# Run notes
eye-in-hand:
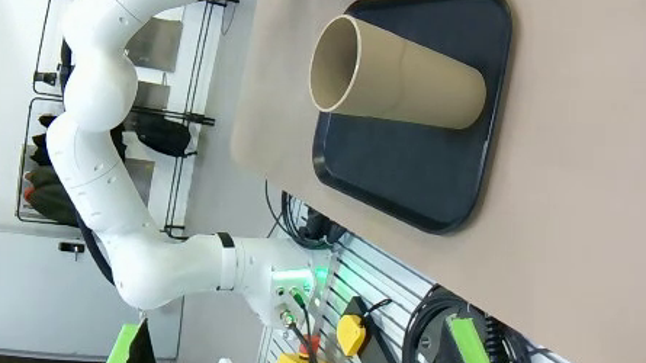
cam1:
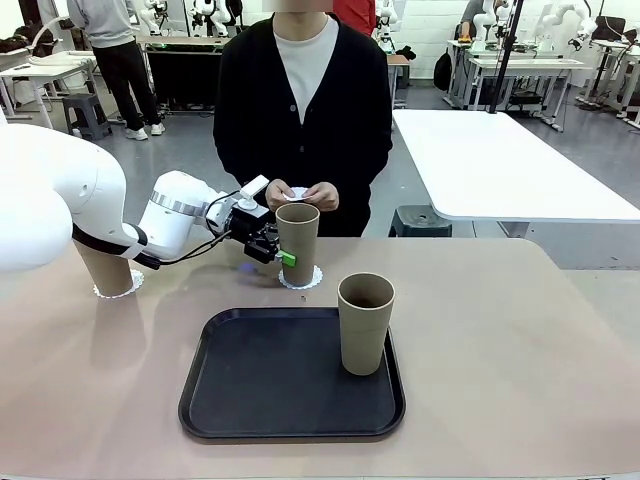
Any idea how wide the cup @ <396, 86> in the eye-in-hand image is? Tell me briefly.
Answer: It measures about 7.4 cm.
